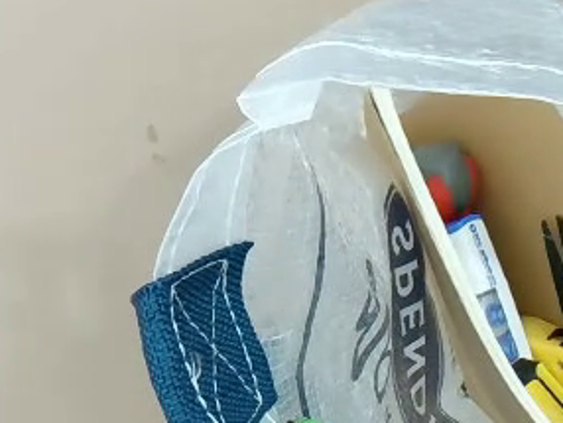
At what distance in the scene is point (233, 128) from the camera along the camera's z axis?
0.384m

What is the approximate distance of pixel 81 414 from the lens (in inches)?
14.16

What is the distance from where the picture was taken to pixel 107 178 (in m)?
0.375

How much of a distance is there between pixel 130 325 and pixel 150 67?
0.140 metres

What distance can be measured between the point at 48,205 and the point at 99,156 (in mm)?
38

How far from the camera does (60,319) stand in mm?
365

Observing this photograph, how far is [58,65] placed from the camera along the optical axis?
38.0 cm

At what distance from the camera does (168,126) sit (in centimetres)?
38.0

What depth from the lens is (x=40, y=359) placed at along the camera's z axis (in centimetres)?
36.1

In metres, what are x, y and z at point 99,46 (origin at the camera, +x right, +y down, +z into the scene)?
(-0.101, -0.093, 0.382)

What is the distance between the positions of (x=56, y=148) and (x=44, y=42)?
6.2cm

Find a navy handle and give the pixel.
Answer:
(205, 359)

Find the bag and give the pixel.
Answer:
(477, 85)

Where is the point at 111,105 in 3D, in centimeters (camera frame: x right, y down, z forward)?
(-9.2, -5.9, 37.9)

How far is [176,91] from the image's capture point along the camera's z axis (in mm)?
383
